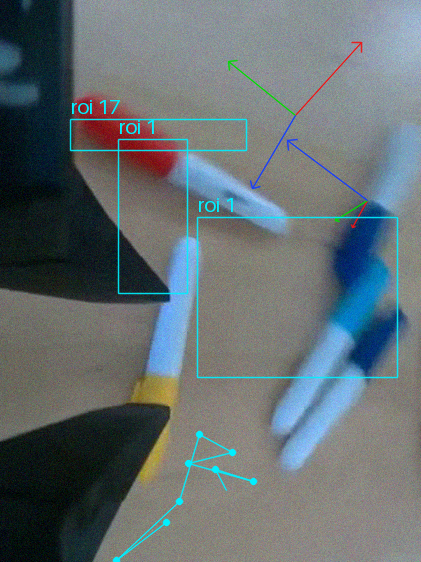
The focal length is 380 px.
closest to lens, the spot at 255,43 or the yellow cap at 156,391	yellow cap at 156,391
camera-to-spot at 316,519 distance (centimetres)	16
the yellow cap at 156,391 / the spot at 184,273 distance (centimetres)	4
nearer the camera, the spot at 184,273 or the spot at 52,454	spot at 52,454
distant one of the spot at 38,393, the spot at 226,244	spot at 226,244
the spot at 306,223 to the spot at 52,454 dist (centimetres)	14
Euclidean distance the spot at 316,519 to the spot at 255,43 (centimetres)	21
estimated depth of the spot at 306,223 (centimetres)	17
